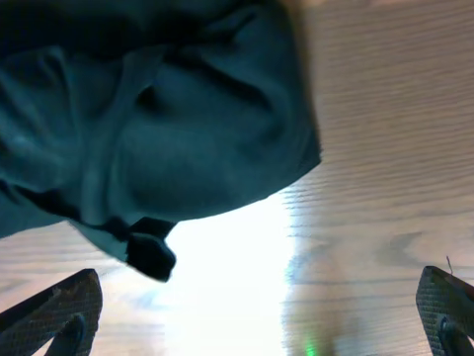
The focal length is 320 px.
Lining up the fingers on the black cloth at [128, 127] means moving them 6.6 cm left and 2.6 cm up.
The fingertips would draw even with the black cloth after a forward move of 8.8 cm.
